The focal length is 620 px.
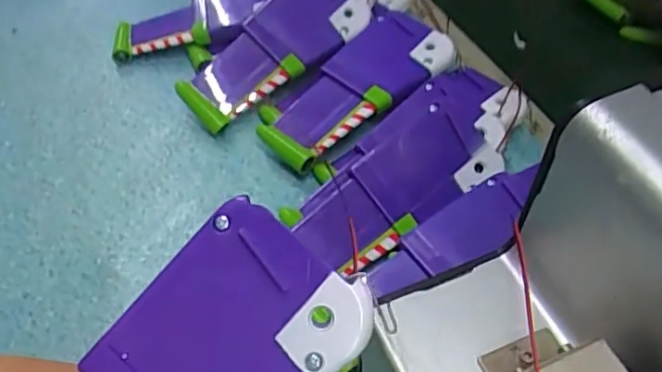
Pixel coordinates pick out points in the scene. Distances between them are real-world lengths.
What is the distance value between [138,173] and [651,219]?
261 mm

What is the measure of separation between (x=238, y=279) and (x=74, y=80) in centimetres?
28.1

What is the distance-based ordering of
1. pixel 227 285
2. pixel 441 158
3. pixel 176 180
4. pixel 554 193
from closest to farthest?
pixel 227 285 → pixel 554 193 → pixel 441 158 → pixel 176 180

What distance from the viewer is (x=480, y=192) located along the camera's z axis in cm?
29.1

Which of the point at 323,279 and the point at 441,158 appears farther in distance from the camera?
the point at 441,158

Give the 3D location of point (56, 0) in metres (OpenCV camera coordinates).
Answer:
(-0.199, -0.134, 0.441)

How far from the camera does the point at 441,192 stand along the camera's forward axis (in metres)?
0.297

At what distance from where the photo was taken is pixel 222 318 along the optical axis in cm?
16.1

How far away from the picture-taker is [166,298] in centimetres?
16.1

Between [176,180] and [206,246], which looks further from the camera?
[176,180]

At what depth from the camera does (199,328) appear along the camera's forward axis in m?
0.161

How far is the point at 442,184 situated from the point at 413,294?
10.6 centimetres

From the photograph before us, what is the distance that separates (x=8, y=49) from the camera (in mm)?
413

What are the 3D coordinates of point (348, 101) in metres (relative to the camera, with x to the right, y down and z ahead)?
(0.010, -0.048, 0.347)

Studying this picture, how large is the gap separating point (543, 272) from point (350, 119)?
162mm

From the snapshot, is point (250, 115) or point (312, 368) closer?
point (312, 368)

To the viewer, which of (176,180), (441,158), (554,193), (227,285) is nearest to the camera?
(227,285)

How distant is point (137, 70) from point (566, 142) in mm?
299

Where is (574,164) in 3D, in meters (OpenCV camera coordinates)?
(0.066, -0.006, 0.168)

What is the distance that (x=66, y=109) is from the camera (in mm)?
371

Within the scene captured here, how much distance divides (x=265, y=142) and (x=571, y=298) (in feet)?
0.626

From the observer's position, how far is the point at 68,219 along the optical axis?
31.8 centimetres

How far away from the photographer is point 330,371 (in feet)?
0.534
